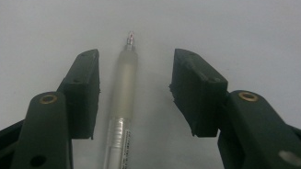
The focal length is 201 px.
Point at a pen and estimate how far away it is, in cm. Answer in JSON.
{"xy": [123, 95], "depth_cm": 10.7}
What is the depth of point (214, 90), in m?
0.07
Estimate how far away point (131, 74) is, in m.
0.11
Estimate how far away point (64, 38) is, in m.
0.13
